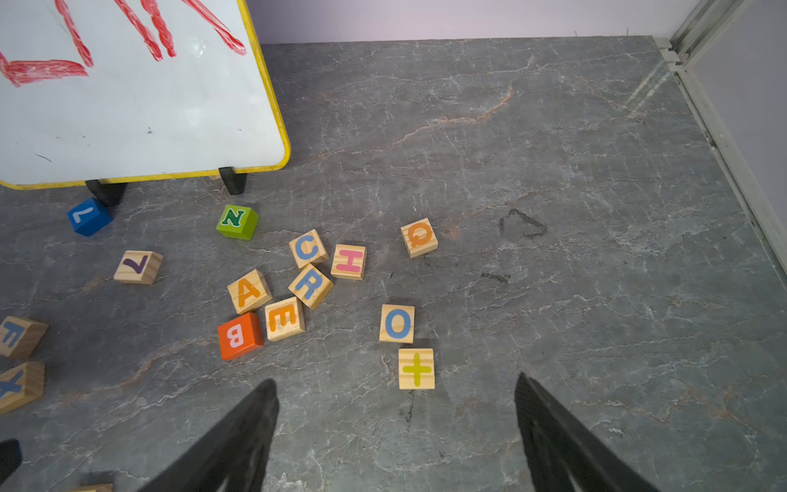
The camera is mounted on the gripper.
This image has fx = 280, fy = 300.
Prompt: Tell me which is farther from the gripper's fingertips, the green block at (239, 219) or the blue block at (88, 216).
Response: blue block

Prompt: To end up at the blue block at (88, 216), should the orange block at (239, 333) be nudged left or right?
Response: left

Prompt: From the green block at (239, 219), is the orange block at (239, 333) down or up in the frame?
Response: down

